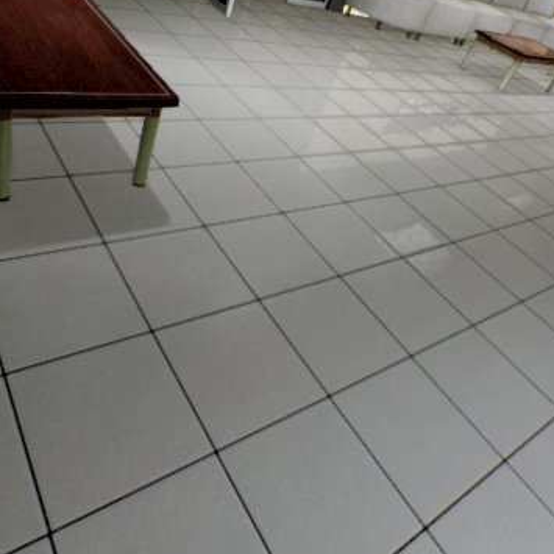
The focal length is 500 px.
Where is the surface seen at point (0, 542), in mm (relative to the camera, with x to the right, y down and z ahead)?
(-683, 639, 1321)

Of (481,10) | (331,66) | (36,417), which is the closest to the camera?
(36,417)

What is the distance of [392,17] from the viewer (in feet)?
21.9

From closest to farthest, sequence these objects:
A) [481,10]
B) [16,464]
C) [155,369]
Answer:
1. [16,464]
2. [155,369]
3. [481,10]

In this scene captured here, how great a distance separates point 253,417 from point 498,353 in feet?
4.35

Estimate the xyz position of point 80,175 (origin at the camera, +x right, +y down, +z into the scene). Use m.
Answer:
(-0.98, -0.51, 2.40)

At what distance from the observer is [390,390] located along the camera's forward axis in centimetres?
209

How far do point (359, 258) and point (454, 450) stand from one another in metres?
1.02

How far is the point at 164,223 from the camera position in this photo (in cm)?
235

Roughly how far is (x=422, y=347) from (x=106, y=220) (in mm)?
1534

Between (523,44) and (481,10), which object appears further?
(481,10)

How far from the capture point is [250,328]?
2074 millimetres

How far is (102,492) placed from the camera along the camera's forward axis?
1.48 meters

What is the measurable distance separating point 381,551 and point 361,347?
0.77m

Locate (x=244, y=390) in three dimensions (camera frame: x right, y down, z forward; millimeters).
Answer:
(-120, 390, 1859)

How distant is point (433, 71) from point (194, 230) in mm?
5031

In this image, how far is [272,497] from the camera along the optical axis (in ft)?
5.36

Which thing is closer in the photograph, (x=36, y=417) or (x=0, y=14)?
(x=36, y=417)

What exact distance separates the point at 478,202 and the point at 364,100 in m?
1.52

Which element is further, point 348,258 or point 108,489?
point 348,258

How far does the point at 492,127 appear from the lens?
16.8 ft

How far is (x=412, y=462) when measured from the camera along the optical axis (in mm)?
1890

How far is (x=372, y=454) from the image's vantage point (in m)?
1.86
